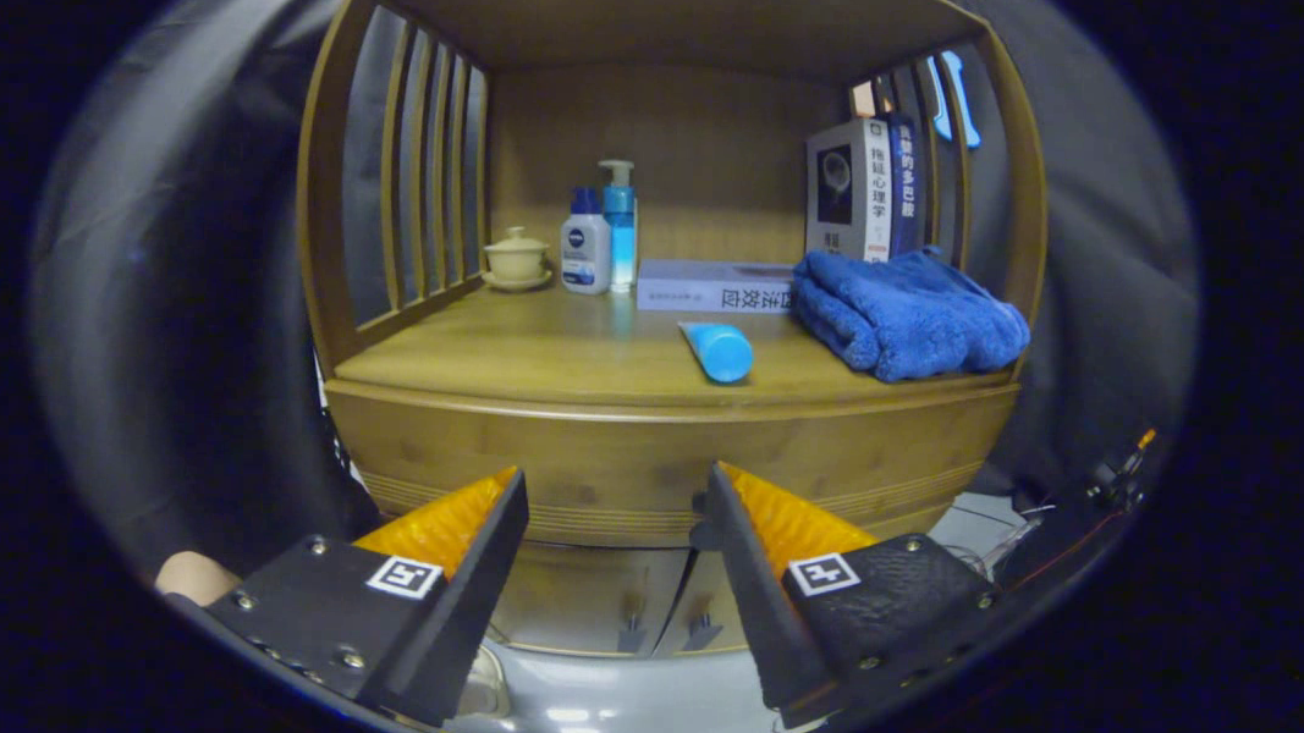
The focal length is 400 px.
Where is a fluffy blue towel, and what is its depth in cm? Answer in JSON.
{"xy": [904, 314], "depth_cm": 21.7}
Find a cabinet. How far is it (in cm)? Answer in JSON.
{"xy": [664, 455], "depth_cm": 21.6}
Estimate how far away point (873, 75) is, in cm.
36.9
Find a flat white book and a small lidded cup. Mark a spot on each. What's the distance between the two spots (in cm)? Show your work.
Flat white book: pixel (713, 287), depth ≈ 39.4 cm
Small lidded cup: pixel (516, 259), depth ≈ 45.7 cm
Difference in the image plane ≈ 22.2 cm
Depth difference = 45.7 − 39.4 = 6.3 cm
Distance = √(difference in the image plane² + depth difference²) = √(22.2² + 6.3²) = 23.1 cm
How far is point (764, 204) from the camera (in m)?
0.535
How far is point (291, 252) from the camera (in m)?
0.511
